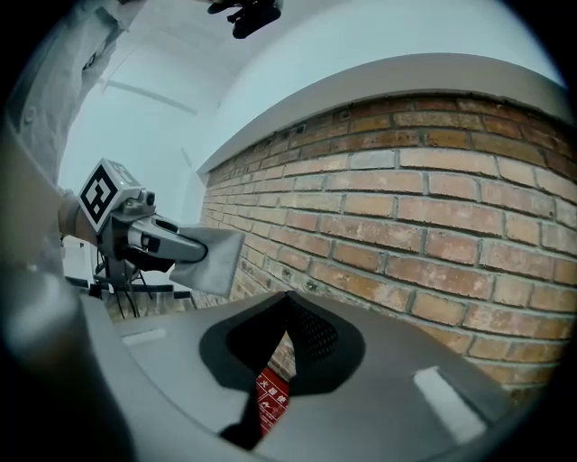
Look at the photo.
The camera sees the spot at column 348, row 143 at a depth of 33 cm.
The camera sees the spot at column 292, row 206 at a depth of 44 cm.
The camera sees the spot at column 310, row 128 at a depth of 43 cm.
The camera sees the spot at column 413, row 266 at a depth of 20 cm.
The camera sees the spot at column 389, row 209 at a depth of 25 cm.
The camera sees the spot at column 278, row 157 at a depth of 53 cm.
